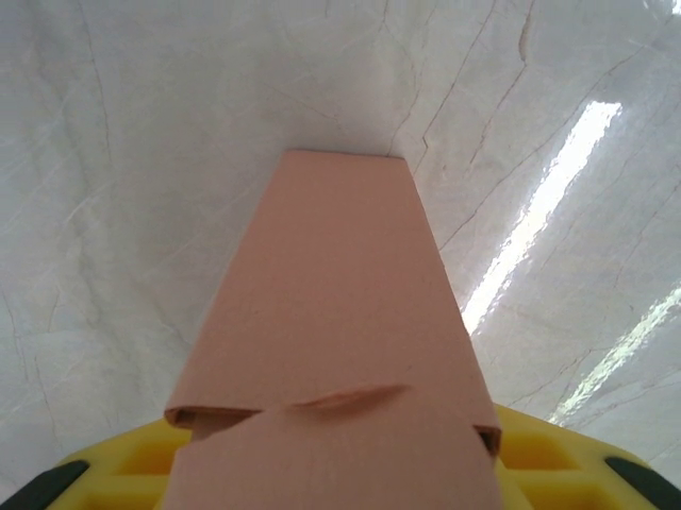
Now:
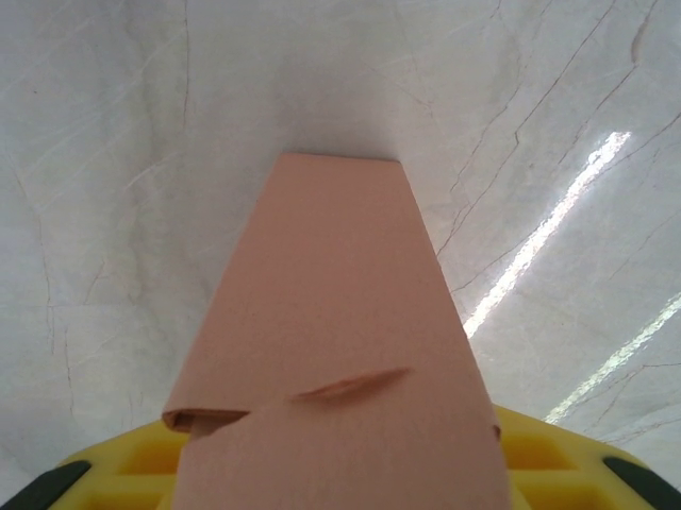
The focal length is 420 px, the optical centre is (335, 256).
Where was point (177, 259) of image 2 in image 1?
[126, 283]
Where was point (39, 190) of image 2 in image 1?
out of view
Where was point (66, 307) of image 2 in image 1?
[32, 336]
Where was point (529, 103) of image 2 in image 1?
[431, 108]
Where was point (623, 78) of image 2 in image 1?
[516, 76]
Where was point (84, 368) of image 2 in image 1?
[59, 391]
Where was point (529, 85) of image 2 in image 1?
[427, 91]
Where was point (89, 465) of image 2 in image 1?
on the gripper
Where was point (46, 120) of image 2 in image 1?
out of view
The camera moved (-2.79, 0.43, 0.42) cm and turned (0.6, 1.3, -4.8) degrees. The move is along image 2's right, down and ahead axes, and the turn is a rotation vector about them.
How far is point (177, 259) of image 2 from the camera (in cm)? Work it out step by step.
Same point in image 1: (126, 283)
Lens distortion: small
Corrected for the turn = (126, 283) rotated by (-0.6, -1.3, 4.8) degrees = (112, 270)
Shift in x = 112 − 177 = -65 px
Pixels from centre = 112 − 335 = -223 px
Depth = (focal length × move right − pixels from centre × move ahead) / shift = (420 × (-2.79) − (-223) × 0.42) / (-65) = (-1171.8 − (-93.66)) / (-65) = -1078.14 / (-65) = 16.6 cm
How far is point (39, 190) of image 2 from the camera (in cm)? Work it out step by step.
Same point in image 1: out of view, so can't triangulate
Estimated depth ≈ 15.3 cm
